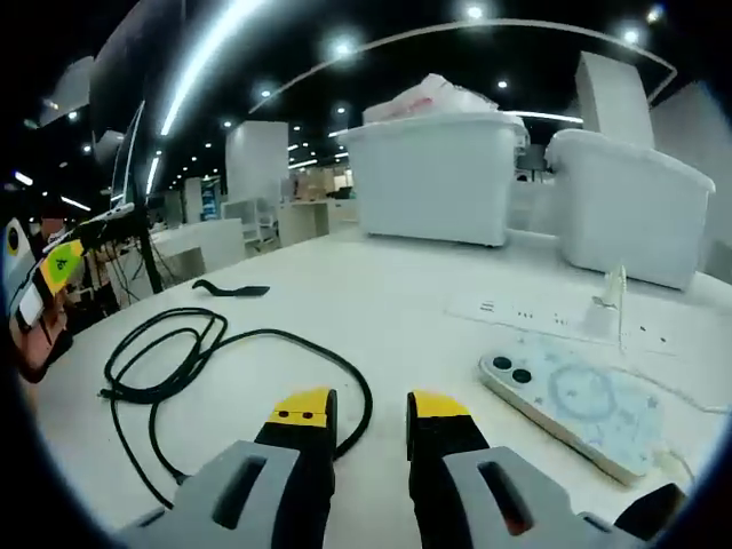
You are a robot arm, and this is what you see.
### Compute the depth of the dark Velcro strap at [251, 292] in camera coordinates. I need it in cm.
About 30.4 centimetres.

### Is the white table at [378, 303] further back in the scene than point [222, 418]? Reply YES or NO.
YES

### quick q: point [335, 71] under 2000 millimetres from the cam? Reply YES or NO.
NO

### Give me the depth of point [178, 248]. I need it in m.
It's about 1.344 metres away.

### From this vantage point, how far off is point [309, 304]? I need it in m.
Its depth is about 0.269 metres.

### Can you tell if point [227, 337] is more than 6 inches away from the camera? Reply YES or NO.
YES

